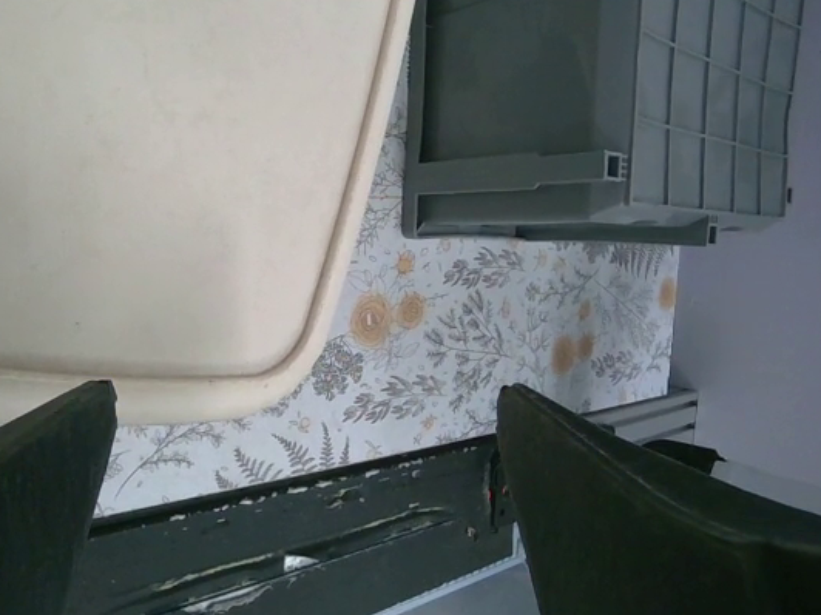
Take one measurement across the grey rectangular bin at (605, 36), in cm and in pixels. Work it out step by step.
Real size ≈ 31.2 cm
Edge pixels: (410, 76), (792, 87)
Apparent size = √((792 - 410)² + (87 - 76)²) = 382 px
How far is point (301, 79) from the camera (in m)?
0.211
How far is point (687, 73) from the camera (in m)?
0.427
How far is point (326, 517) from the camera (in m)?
0.491
